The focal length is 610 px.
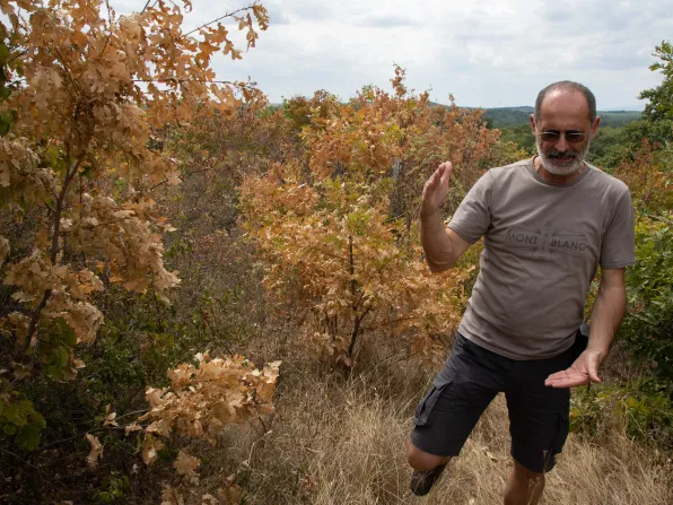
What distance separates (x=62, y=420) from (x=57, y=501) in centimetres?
33

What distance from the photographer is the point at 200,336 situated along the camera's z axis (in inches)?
141

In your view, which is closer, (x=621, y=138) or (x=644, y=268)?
(x=644, y=268)

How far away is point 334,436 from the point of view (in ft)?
10.7

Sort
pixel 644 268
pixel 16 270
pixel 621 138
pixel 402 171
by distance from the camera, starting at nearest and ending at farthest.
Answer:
pixel 16 270 → pixel 644 268 → pixel 402 171 → pixel 621 138

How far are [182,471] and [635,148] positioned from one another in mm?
24133

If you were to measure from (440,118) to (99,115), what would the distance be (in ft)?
35.1

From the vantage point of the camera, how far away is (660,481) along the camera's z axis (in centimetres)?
284

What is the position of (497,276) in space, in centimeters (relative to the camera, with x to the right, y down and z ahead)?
(64, 9, 239)

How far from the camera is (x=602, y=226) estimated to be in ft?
7.54

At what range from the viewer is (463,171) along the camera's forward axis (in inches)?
395

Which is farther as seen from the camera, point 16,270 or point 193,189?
point 193,189

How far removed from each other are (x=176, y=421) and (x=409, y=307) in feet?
7.46

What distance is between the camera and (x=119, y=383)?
291cm

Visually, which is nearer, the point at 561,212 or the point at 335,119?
the point at 561,212

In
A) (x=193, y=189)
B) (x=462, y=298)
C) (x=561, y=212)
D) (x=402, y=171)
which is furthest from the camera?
(x=193, y=189)

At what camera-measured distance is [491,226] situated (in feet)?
7.92

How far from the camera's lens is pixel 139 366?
2.94 meters

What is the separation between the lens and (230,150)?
1104 cm

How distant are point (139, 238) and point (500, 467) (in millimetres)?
2354

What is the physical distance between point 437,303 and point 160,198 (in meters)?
3.32

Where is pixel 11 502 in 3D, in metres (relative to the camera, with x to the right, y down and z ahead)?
(-1.28, 0.99, 2.42)

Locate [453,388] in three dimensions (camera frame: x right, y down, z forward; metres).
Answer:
(0.47, 0.55, 2.45)
